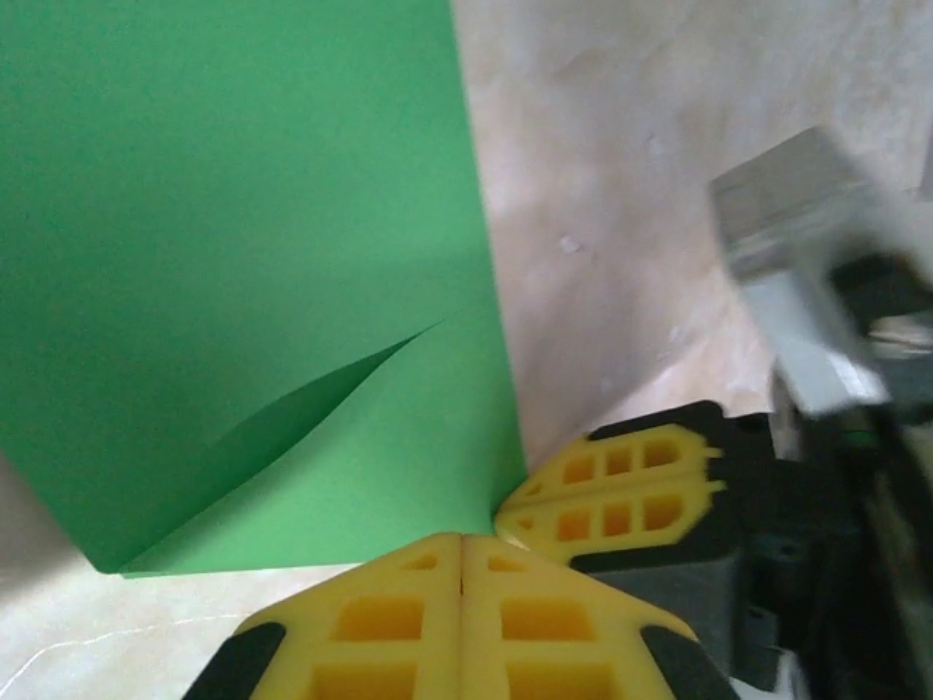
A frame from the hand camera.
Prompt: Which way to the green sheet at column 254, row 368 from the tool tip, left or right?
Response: left

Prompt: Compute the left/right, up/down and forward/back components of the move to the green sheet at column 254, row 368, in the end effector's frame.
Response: left by 3.9 cm, then up by 2.3 cm, then forward by 2.6 cm

